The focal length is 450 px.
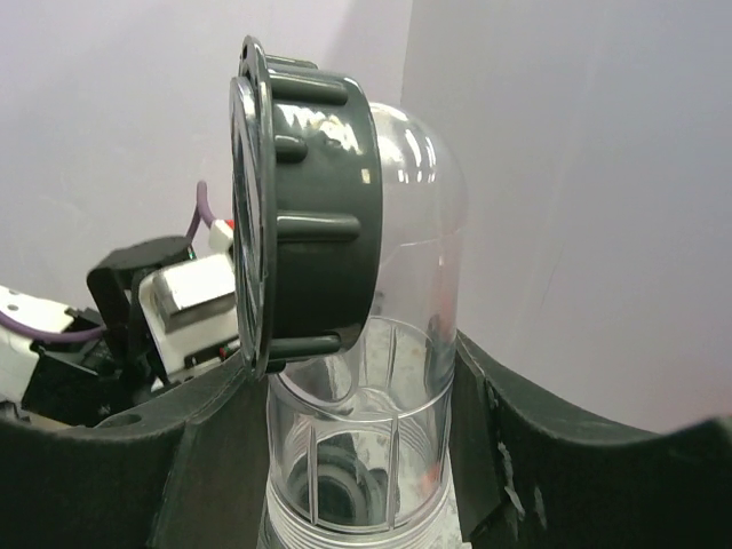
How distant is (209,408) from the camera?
82mm

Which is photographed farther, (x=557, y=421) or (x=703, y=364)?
(x=703, y=364)

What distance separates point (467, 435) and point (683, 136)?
2.143 ft

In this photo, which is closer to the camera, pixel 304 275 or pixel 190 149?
pixel 304 275

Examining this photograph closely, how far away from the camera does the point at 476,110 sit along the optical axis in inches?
31.96

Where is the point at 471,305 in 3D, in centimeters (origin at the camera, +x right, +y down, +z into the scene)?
(21.1, 5.3, 90.0)

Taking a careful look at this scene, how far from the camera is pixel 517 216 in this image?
2.586ft

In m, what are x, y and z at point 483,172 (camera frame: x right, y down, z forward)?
(0.215, -0.197, 0.825)

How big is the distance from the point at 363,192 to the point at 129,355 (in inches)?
11.68

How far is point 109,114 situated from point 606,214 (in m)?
0.743

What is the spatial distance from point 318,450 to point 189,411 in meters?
0.043

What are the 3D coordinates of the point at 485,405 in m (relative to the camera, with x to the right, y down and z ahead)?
(0.024, 0.026, 0.091)

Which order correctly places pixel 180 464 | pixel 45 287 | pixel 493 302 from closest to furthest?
pixel 180 464
pixel 45 287
pixel 493 302

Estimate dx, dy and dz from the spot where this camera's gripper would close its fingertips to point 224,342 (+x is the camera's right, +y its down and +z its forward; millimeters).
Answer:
(-83, 18, 117)

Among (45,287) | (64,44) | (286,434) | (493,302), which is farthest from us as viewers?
(493,302)

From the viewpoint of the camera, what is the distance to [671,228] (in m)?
0.609

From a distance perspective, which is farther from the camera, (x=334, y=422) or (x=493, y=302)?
(x=493, y=302)

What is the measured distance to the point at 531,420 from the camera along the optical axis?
73mm

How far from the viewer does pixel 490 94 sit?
0.786 m

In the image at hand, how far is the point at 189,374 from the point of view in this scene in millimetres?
261

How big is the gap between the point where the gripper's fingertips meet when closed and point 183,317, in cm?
13.1

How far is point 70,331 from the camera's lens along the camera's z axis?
0.339 metres

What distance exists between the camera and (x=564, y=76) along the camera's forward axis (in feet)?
2.238

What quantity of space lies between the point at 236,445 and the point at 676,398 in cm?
73.1

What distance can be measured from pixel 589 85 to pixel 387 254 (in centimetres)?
70.9

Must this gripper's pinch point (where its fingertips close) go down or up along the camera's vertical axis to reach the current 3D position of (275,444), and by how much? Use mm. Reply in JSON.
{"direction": "down", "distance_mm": 25}

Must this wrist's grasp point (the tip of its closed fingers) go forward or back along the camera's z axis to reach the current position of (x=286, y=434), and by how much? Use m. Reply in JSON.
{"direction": "back", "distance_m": 0.034}
